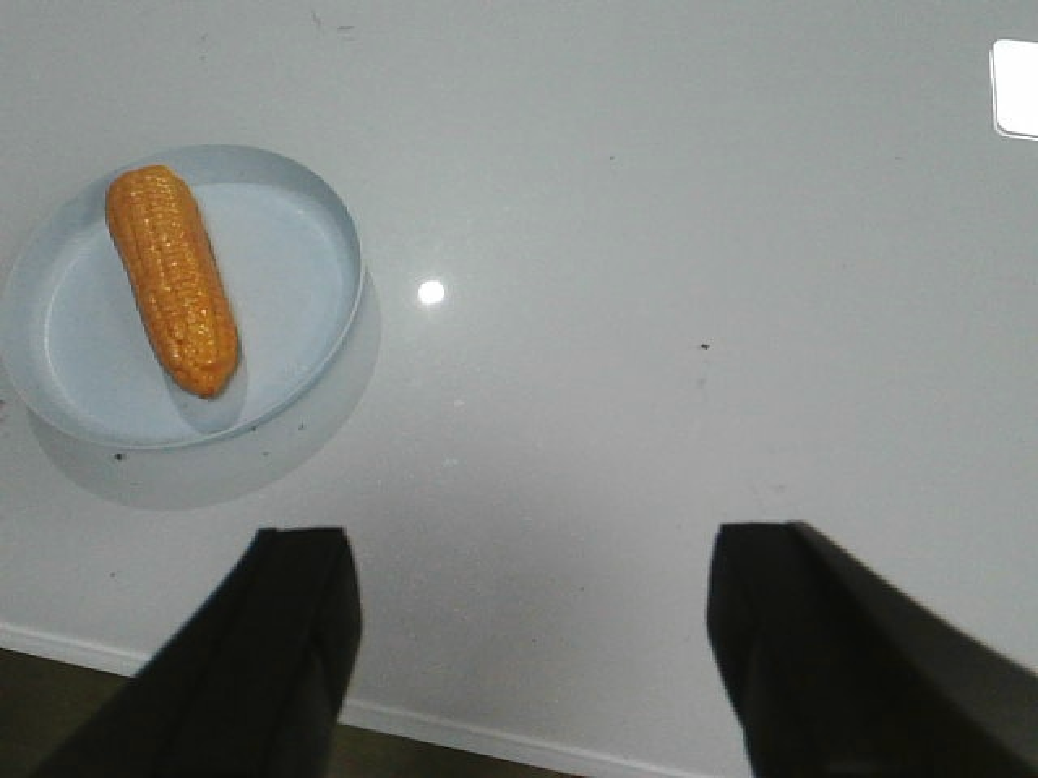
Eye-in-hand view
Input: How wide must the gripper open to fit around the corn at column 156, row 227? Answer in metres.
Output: 0.040
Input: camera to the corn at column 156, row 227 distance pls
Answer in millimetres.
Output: 401
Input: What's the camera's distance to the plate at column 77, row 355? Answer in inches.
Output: 16.4
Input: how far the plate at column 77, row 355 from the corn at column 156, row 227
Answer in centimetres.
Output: 8.2
